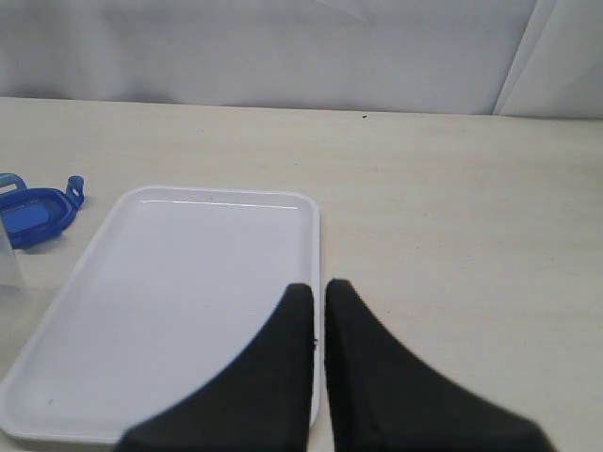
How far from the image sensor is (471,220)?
0.469 metres

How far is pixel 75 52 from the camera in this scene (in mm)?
654

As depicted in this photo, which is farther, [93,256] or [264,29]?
[264,29]

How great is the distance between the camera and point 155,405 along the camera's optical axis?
0.295 m

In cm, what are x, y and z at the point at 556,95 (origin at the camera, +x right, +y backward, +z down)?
(35.4, -64.8, -15.6)

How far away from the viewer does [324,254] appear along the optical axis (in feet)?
1.372

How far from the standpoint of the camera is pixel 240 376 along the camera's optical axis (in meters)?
0.072

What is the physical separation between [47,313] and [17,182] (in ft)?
0.678

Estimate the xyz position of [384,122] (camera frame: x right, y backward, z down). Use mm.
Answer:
(120, -658, -121)

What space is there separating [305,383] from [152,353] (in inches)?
11.22

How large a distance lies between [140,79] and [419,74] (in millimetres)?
395

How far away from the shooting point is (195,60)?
2.134 feet

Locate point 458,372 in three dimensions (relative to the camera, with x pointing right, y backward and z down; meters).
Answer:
(0.108, -0.321, 0.113)

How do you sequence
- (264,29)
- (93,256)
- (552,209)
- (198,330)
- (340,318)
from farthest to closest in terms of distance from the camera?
(264,29)
(552,209)
(93,256)
(198,330)
(340,318)

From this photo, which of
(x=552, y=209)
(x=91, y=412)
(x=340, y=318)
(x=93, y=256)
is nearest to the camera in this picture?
(x=340, y=318)

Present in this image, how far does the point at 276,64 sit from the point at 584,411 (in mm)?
524

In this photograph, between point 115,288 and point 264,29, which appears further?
point 264,29

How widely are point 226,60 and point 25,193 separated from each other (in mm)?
313

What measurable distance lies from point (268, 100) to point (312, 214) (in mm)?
289

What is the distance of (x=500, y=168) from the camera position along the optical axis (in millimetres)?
561

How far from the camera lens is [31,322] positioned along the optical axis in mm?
347

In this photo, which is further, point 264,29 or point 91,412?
point 264,29

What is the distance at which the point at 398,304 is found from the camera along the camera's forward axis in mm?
371
